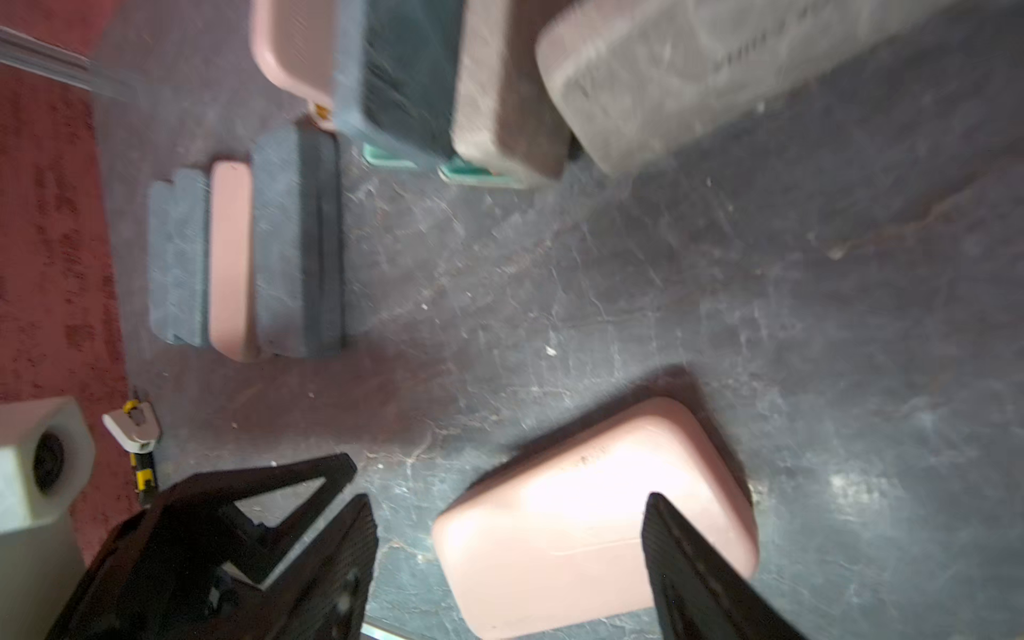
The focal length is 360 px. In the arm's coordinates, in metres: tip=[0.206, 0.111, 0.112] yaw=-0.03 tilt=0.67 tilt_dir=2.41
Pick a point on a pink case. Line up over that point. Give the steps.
Pink case: pixel (538, 548)
Spot straight below the gripper: (607, 417)
Error right in the picture ≈ -0.030 m
Error up in the picture ≈ -0.064 m
Picture right, in the arm's axes = (cos(yaw), sin(yaw)) = (cos(-0.03), sin(-0.03)) = (1.000, -0.030)
Picture up, in the arm's axes = (-sin(yaw), cos(yaw)) = (0.030, 1.000)
Move = error right × picture right + error up × picture up = -0.030 × (1.000, -0.030) + (-0.064) × (0.030, 1.000) = (-0.032, -0.063) m
Goal = tip + move = (0.206, 0.111) + (-0.032, -0.063) = (0.174, 0.048) m
Length of the move = √((-0.032)² + (-0.063)²) = 0.071 m
Lined up already (within 0.02 m)? 0.071 ≥ 0.02, so no
